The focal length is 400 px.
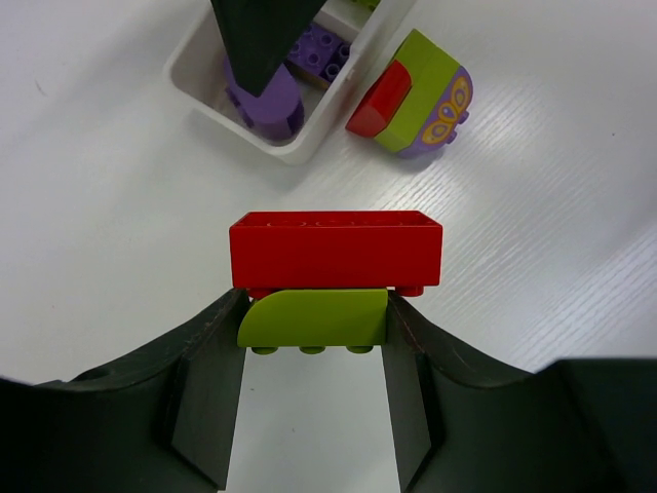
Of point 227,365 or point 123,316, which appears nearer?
point 227,365

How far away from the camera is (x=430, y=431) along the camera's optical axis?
7.6 centimetres

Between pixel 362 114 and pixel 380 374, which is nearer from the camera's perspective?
pixel 362 114

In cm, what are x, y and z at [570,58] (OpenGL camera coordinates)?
(17.2, 13.7, -28.8)

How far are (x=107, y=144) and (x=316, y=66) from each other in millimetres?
170

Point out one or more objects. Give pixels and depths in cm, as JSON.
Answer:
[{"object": "smooth yellow-green brick", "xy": [313, 317], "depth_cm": 12.2}, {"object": "finely grained white tabletop", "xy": [534, 258], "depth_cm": 27.7}, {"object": "glossy red rectangular brick", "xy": [338, 250], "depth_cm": 12.0}]

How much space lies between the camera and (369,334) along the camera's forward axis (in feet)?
0.406

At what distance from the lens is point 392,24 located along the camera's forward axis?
0.286 meters

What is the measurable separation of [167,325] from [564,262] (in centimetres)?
28.3

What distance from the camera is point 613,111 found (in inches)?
11.13

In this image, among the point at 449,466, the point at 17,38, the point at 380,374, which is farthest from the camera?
the point at 17,38

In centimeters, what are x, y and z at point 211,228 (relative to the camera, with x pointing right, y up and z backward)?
(-8.8, 1.3, -29.3)

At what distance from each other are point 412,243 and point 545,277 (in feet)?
0.657

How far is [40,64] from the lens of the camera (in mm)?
314

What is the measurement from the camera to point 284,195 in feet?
0.959

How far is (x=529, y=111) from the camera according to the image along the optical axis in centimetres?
28.6

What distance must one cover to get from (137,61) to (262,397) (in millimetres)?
271

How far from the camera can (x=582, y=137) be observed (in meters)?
0.283
